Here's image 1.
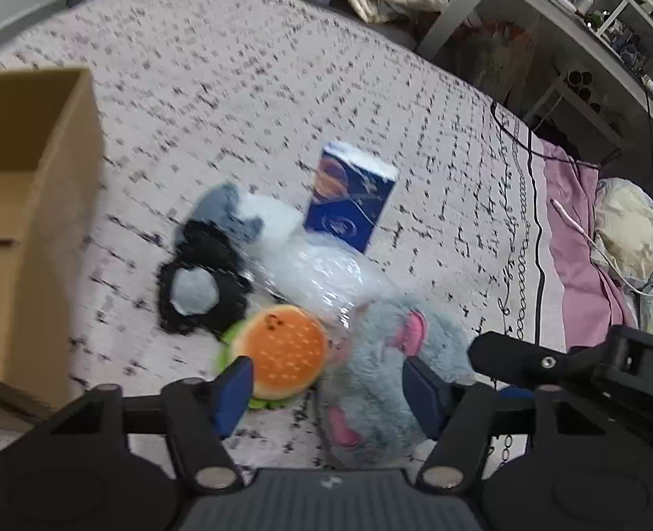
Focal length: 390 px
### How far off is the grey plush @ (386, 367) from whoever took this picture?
18.6 centimeters

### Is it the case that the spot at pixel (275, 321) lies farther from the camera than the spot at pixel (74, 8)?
no

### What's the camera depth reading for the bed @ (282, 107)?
36.3 centimeters

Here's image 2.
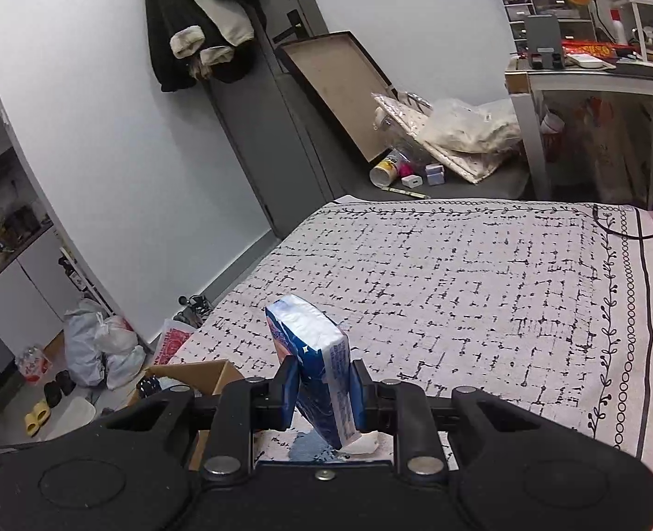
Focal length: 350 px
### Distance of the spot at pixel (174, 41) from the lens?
98.6 centimeters

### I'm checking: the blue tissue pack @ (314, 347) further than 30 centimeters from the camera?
no

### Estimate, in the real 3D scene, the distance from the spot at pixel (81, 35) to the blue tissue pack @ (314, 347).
165.1 centimeters

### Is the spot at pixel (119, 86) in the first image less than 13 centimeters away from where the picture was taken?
no

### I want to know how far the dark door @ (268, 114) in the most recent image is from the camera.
140.3 centimeters

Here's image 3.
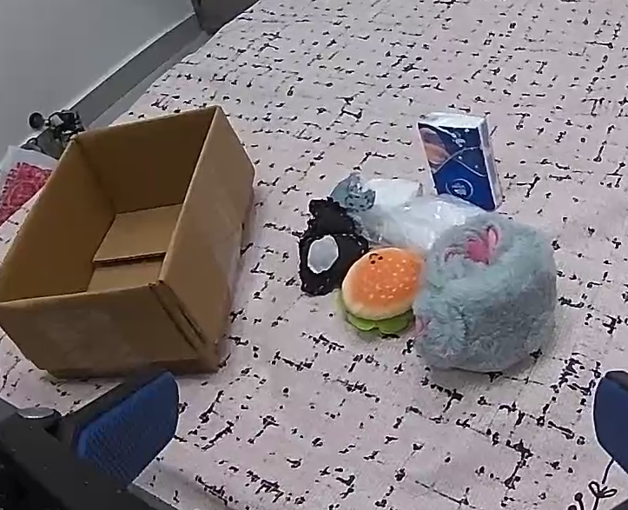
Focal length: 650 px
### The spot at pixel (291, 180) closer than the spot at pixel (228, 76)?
yes

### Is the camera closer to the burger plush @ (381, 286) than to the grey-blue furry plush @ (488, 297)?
no

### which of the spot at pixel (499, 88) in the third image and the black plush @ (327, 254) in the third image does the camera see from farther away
the spot at pixel (499, 88) in the third image

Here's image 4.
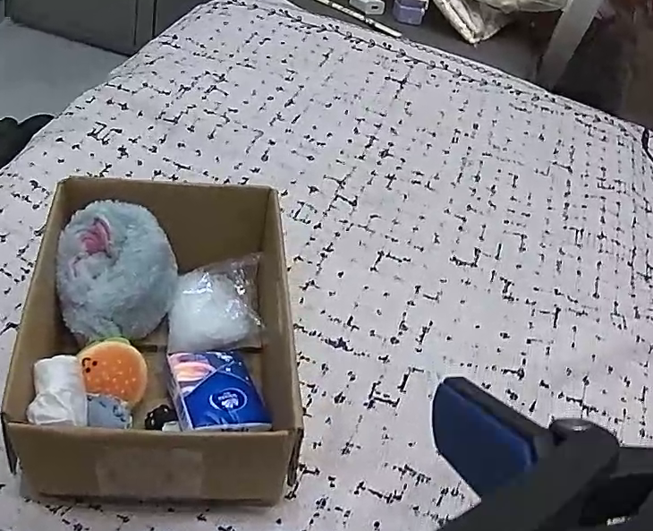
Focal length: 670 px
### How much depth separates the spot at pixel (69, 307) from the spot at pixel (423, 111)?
33.3 centimeters

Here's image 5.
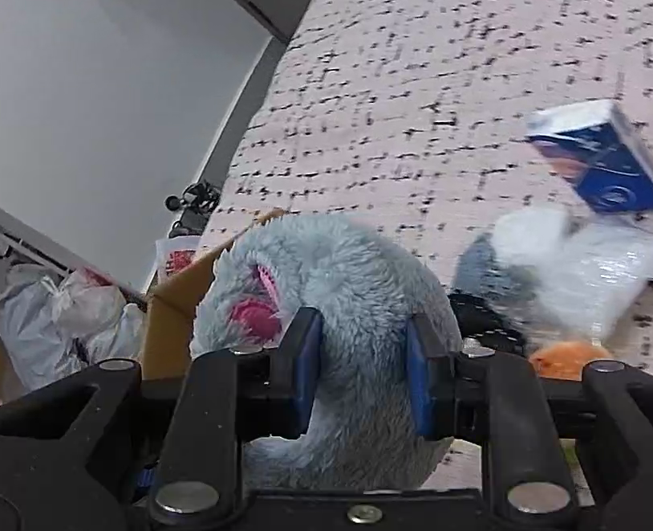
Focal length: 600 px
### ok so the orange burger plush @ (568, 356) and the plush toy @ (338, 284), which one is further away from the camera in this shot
the orange burger plush

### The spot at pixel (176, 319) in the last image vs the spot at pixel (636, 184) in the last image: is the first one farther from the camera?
yes

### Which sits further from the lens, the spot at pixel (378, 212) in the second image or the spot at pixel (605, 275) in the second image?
the spot at pixel (378, 212) in the second image

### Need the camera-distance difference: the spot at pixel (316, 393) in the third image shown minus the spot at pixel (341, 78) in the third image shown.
-26.8 centimeters

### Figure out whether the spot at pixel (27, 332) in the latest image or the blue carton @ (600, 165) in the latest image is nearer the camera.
the blue carton @ (600, 165) in the latest image

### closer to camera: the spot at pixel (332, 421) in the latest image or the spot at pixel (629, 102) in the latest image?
the spot at pixel (332, 421) in the latest image

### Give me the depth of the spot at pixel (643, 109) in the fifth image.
31.5 centimeters

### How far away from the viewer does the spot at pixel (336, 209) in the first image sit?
26.6 centimeters

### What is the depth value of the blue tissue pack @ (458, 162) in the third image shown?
46.3 centimeters

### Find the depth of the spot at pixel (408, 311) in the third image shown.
40.8 centimeters

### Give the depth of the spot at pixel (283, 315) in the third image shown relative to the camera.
46.2 centimeters

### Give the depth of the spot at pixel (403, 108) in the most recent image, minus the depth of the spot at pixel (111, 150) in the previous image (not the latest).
-10.7 centimeters

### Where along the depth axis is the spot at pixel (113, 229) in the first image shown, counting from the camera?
23.8 centimeters

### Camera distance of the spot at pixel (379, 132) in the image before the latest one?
69.3 centimeters

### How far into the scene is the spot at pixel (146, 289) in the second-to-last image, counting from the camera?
41.6 centimeters

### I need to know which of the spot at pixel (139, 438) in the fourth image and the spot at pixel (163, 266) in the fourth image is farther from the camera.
the spot at pixel (163, 266) in the fourth image

